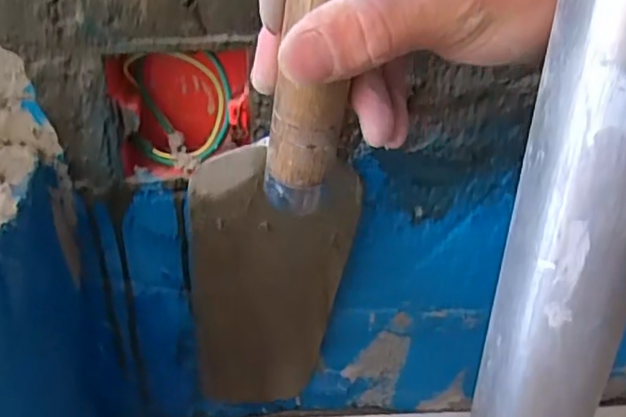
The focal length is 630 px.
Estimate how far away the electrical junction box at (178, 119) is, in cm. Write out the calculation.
Endpoints: (108, 98), (250, 99)
Actual span ~ 8.3 cm
Span in the image = sqrt((250 - 108)**2 + (99 - 98)**2) = 142 px
Depth = focal length * actual span / span in the image = 630 * 8.3 / 142 = 36.8 cm
